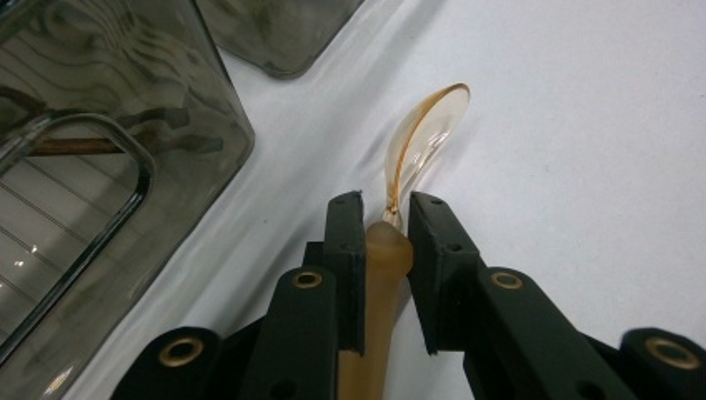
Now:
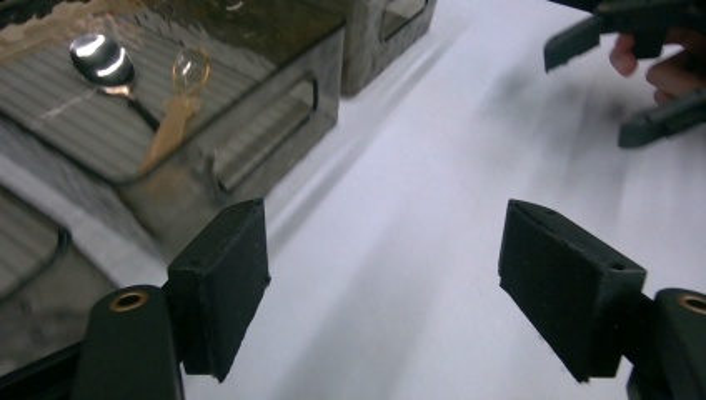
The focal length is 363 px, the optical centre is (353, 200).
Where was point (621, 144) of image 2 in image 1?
out of view
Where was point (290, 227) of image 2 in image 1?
[416, 24]
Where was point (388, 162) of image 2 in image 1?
out of view
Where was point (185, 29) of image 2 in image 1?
out of view
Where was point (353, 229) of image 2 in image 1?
[503, 24]
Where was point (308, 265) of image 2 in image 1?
[450, 71]
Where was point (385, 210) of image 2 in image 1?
[544, 0]
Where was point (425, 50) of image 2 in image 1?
out of view
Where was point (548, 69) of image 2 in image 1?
out of view
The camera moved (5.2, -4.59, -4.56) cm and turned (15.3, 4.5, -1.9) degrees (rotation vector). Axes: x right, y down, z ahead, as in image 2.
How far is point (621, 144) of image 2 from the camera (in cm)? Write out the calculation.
In image 1: out of view, so can't triangulate
Estimated depth ≈ 20.8 cm
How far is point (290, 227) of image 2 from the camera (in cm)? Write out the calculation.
In image 1: (416, 24)
Lens distortion: small
With the camera's turn undone = (416, 24) rotated by (-15.3, -4.5, 1.9) degrees = (387, 135)
Shift in x = 387 − 290 = 97 px
Pixels from centre = 387 − 353 = 34 px
Depth = (focal length × move right − pixels from centre × move ahead) / shift = (363 × 5.2 − 34 × (-4.56)) / 97 = (1887.6 − (-155.04)) / 97 = 2042.64 / 97 = 21.1 cm
